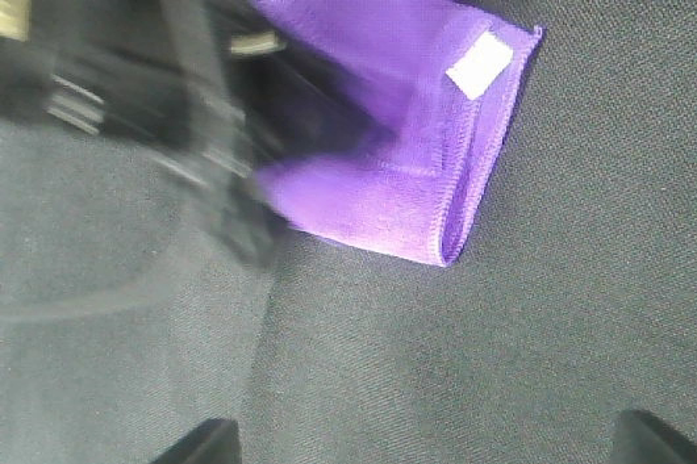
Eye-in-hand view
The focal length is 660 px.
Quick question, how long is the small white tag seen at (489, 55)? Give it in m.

0.028

